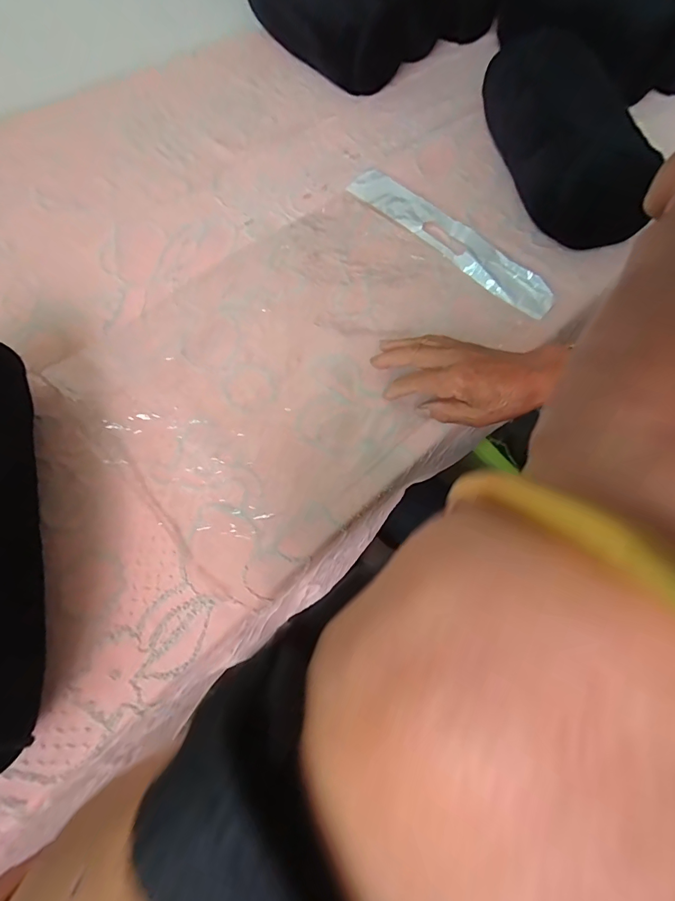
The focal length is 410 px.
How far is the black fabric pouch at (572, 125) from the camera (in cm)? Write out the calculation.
Endpoints: (505, 44), (628, 238)
Real span ≈ 29.0 cm
Span in the image = √((628 − 505)² + (238 − 44)²) = 230 px
Depth = focal length × real span / span in the image = 410 × 29.0 / 230 = 51.7 cm
